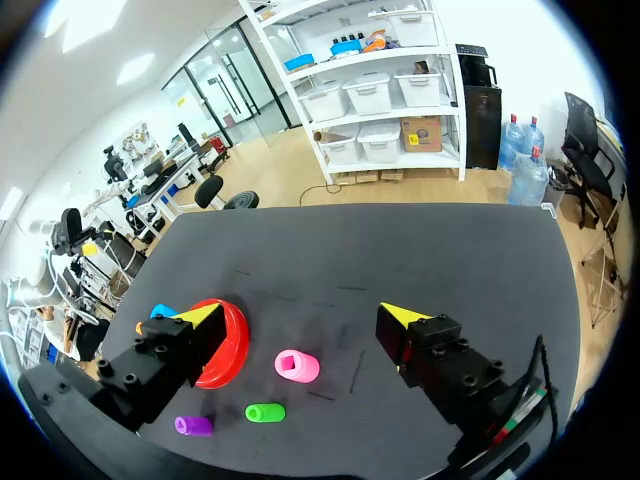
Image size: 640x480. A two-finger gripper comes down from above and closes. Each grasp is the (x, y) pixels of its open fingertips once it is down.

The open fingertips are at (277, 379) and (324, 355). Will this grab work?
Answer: Yes

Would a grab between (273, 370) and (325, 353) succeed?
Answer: Yes

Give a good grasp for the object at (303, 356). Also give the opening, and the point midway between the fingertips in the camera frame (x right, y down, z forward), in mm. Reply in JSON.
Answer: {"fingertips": [[293, 387], [307, 347]], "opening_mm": 58, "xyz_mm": [-9, 166, 222]}

